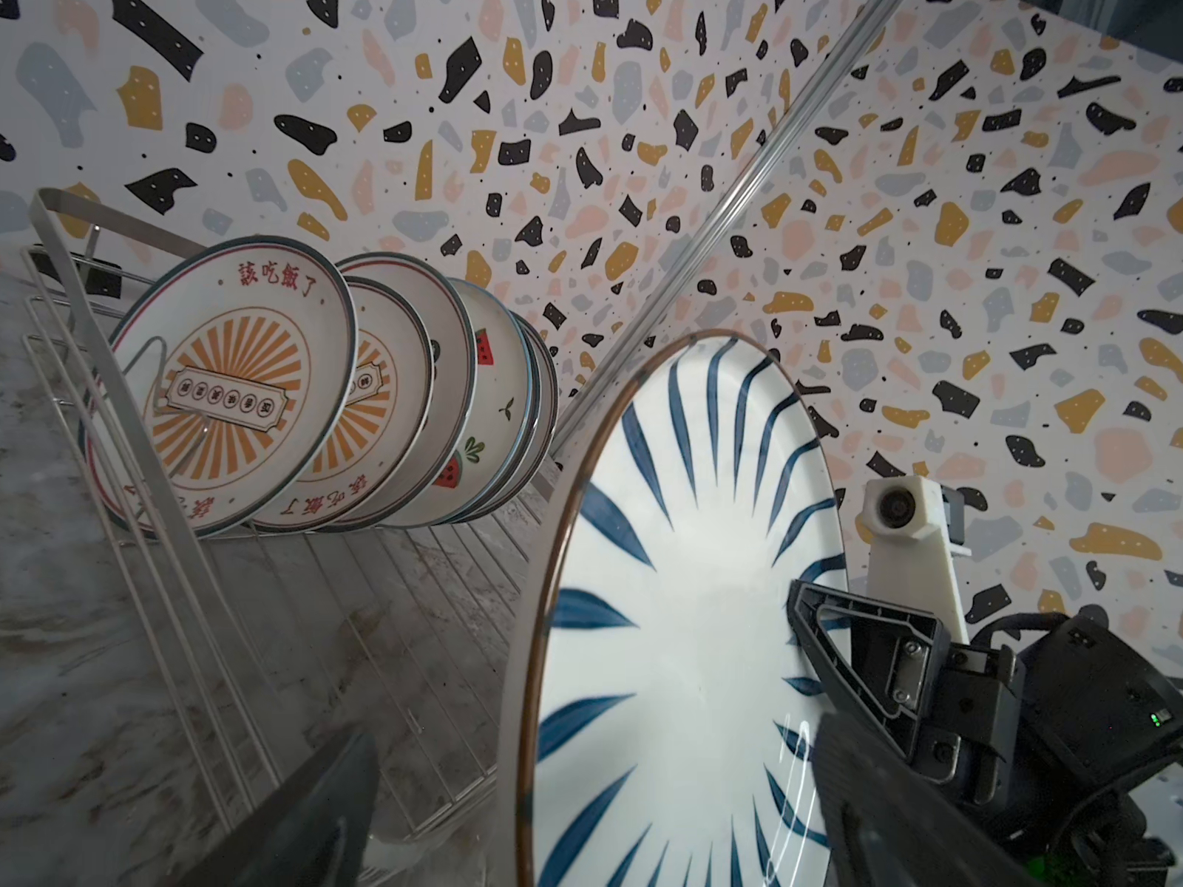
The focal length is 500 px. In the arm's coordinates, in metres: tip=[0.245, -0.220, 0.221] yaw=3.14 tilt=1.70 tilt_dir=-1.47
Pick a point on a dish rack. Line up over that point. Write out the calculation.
Dish rack: at (309, 633)
Spot straight below the gripper: (529, 822)
Error right in the image: about -0.072 m
Error up in the image: about 0.208 m
Image right, in the arm's axes = (cos(yaw), sin(yaw)) = (cos(3.14), sin(3.14)) = (-1.000, 0.002)
Image up, in the arm's axes = (-sin(yaw), cos(yaw)) = (-0.002, -1.000)
Move = error right * image right + error up * image up = -0.072 * (-1.000, 0.002) + 0.208 * (-0.002, -1.000) = (0.072, -0.208) m
New position = tip + move = (0.245, -0.220) + (0.072, -0.208) = (0.317, -0.428) m
Length of the move = sqrt(0.072^2 + (-0.208)^2) = 0.220 m
Lined up already (within 0.02 m)? 0.220 >= 0.02, so no
